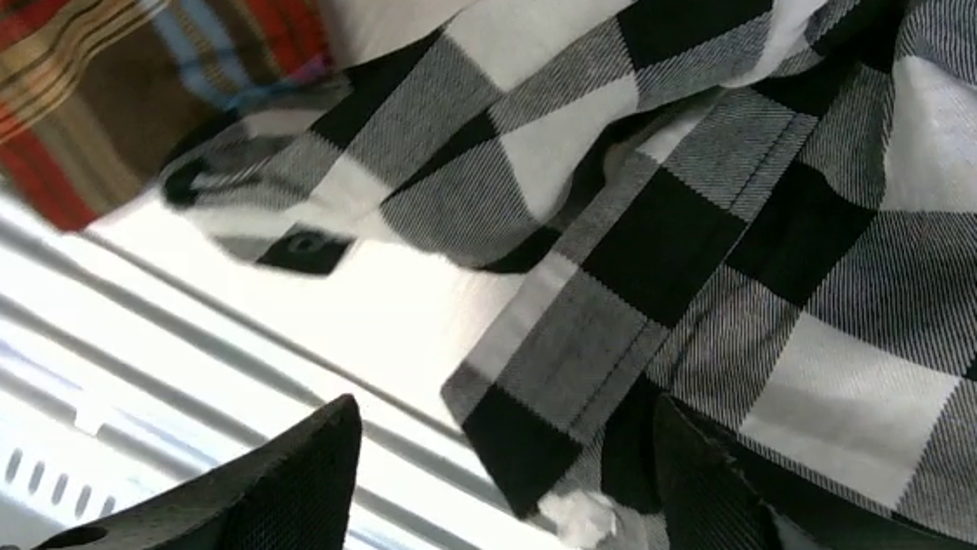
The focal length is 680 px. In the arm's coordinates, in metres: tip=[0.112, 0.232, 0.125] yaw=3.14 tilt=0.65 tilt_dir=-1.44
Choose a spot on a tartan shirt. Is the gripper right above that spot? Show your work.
Tartan shirt: pixel (758, 129)
Going straight down, the gripper lands at: (518, 363)
Error right in the picture ≈ 0.064 m
Error up in the picture ≈ 0.061 m
Picture right, in the arm's axes = (cos(yaw), sin(yaw)) = (cos(3.14), sin(3.14)) = (-1.000, 0.002)
Picture up, in the arm's axes = (-sin(yaw), cos(yaw)) = (-0.002, -1.000)
Move = error right × picture right + error up × picture up = 0.064 × (-1.000, 0.002) + 0.061 × (-0.002, -1.000) = (-0.064, -0.061) m
Target = tip + move = (0.112, 0.232) + (-0.064, -0.061) = (0.048, 0.171) m
Distance to move = √((-0.064)² + (-0.061)²) = 0.088 m
Lined up (within 0.02 m)? 0.088 ≥ 0.02, so no
